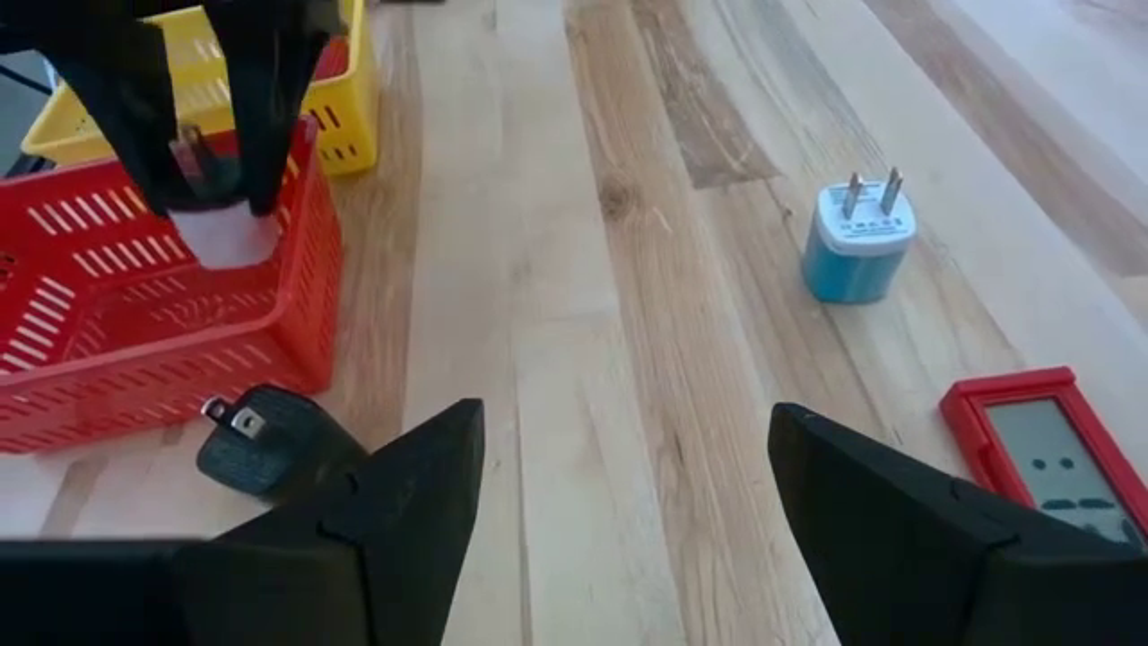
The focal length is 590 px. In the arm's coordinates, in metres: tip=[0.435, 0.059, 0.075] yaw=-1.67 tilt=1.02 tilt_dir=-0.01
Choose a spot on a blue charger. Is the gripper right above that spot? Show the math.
Blue charger: pixel (858, 241)
Going straight down, the gripper lands at: (652, 560)
Error right in the picture ≈ 0.077 m
Error up in the picture ≈ 0.091 m
Picture right, in the arm's axes = (cos(yaw), sin(yaw)) = (cos(-1.67), sin(-1.67)) = (-0.099, -0.995)
Picture up, in the arm's axes = (-sin(yaw), cos(yaw)) = (0.995, -0.099)
Move = error right × picture right + error up × picture up = 0.077 × (-0.099, -0.995) + 0.091 × (0.995, -0.099) = (0.083, -0.086) m
Target = tip + move = (0.435, 0.059) + (0.083, -0.086) = (0.518, -0.027) m
Distance to move = √(0.083² + (-0.086)²) = 0.120 m
Lined up (within 0.02 m)? 0.120 ≥ 0.02, so no
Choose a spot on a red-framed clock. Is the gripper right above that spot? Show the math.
Red-framed clock: pixel (1052, 447)
Going straight down, the gripper lands at: (652, 560)
Error right in the picture ≈ 0.119 m
Error up in the picture ≈ 0.024 m
Picture right, in the arm's axes = (cos(yaw), sin(yaw)) = (cos(-1.67), sin(-1.67)) = (-0.099, -0.995)
Picture up, in the arm's axes = (-sin(yaw), cos(yaw)) = (0.995, -0.099)
Move = error right × picture right + error up × picture up = 0.119 × (-0.099, -0.995) + 0.024 × (0.995, -0.099) = (0.012, -0.121) m
Target = tip + move = (0.435, 0.059) + (0.012, -0.121) = (0.447, -0.062) m
Distance to move = √(0.012² + (-0.121)²) = 0.122 m
Lined up (within 0.02 m)? 0.122 ≥ 0.02, so no
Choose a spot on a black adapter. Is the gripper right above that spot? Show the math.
Black adapter: pixel (269, 445)
Going straight down, the gripper lands at: (652, 560)
Error right in the picture ≈ -0.109 m
Error up in the picture ≈ 0.026 m
Picture right, in the arm's axes = (cos(yaw), sin(yaw)) = (cos(-1.67), sin(-1.67)) = (-0.099, -0.995)
Picture up, in the arm's axes = (-sin(yaw), cos(yaw)) = (0.995, -0.099)
Move = error right × picture right + error up × picture up = -0.109 × (-0.099, -0.995) + 0.026 × (0.995, -0.099) = (0.037, 0.106) m
Target = tip + move = (0.435, 0.059) + (0.037, 0.106) = (0.472, 0.165) m
Distance to move = √(0.037² + 0.106²) = 0.112 m
Lined up (within 0.02 m)? 0.112 ≥ 0.02, so no
